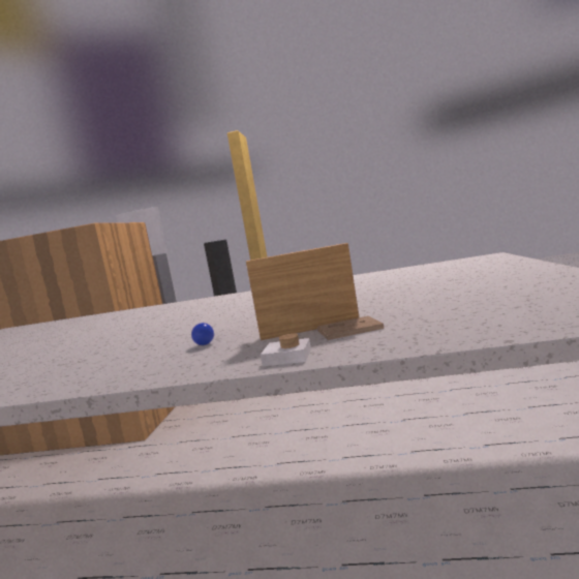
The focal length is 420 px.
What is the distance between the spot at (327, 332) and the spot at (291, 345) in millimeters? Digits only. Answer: 108
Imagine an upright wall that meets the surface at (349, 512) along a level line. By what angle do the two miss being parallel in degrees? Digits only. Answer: 90
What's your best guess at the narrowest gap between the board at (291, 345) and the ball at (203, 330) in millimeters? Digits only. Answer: 164
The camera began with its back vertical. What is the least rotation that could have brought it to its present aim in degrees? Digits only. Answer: 8
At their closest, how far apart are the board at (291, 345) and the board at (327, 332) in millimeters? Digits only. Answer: 45
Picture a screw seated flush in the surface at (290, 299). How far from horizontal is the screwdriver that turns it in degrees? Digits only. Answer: 0
